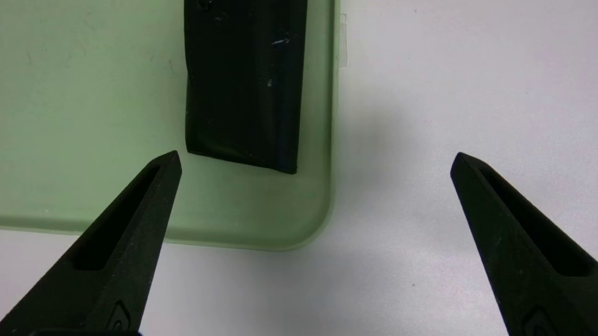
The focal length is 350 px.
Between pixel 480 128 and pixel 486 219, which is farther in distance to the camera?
pixel 480 128

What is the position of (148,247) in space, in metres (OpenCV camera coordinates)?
(-0.039, 0.021, 0.089)

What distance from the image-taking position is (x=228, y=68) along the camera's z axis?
0.184 metres

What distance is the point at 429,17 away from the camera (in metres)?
0.201

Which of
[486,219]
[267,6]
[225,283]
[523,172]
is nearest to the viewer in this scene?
[486,219]

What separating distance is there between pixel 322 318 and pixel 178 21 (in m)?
0.210

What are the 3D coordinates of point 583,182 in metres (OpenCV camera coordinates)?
(0.151, 0.008, 0.192)

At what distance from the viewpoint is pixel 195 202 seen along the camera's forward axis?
0.229 metres

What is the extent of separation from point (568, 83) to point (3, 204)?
38.0 cm

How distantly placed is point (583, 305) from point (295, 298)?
6.90 inches

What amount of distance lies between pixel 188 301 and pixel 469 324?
0.178 meters

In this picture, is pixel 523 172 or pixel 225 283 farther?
pixel 225 283

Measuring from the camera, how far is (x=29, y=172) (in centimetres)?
25.1

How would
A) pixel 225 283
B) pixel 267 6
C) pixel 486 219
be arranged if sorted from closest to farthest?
pixel 486 219
pixel 267 6
pixel 225 283

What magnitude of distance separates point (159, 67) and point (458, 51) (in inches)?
7.16

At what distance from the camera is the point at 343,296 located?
217mm

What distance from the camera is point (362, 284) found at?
21.5cm

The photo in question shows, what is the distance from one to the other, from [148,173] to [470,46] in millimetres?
181

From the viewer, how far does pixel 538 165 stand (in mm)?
195

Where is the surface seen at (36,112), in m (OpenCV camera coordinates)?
(-0.190, -0.040, 0.247)

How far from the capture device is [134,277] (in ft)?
0.263

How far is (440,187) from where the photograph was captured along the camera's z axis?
204 millimetres

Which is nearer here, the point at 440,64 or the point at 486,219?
the point at 486,219
